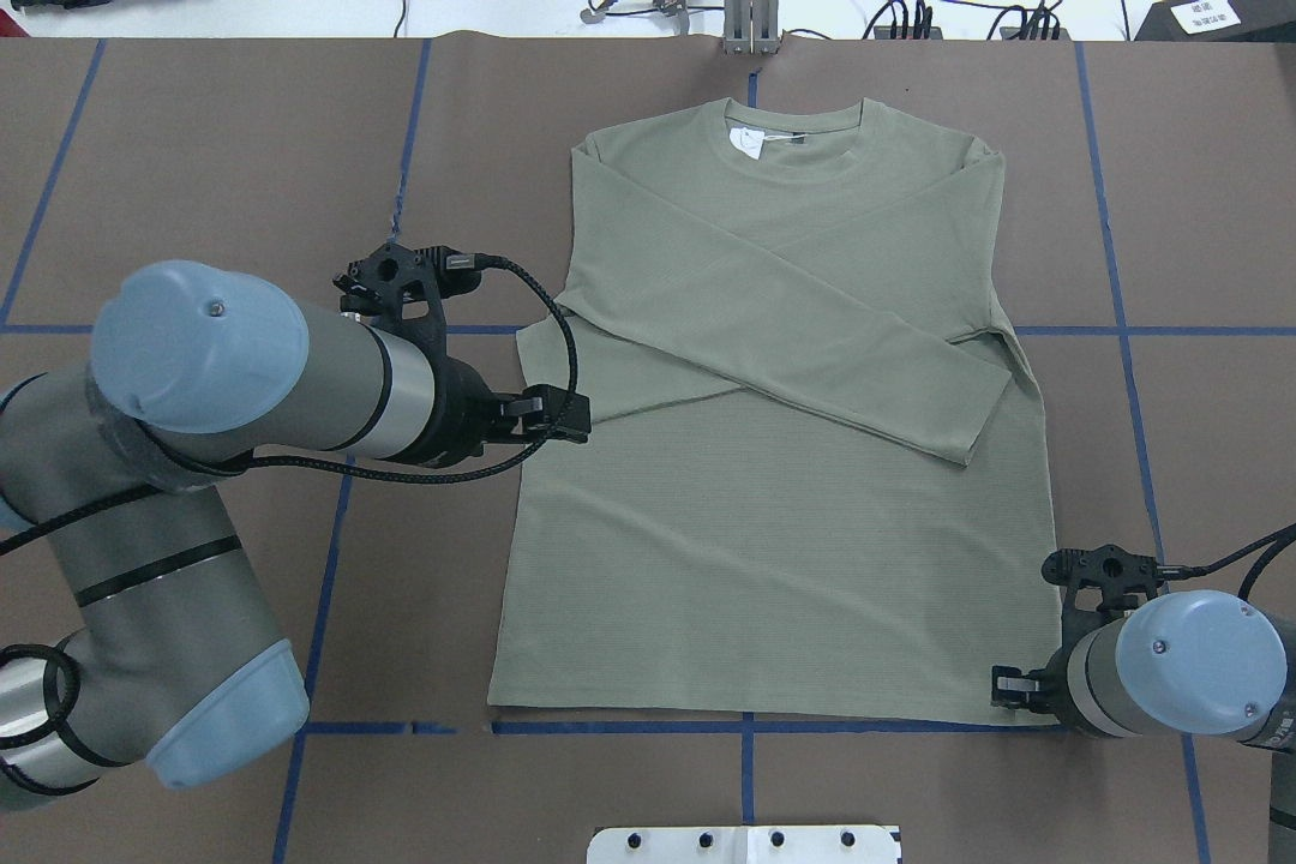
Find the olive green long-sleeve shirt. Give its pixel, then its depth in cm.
(789, 414), 86.5 cm
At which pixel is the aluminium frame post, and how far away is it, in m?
(750, 27), 0.991 m
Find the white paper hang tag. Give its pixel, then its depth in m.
(745, 139), 0.982 m
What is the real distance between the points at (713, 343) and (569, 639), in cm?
32.9
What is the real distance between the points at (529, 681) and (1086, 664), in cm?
48.1
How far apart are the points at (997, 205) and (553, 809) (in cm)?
76.3
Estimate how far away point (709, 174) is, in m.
0.968
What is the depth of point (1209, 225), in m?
0.947
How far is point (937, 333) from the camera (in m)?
0.891
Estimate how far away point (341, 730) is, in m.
0.756
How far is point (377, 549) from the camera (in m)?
0.813
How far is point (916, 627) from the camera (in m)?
0.786
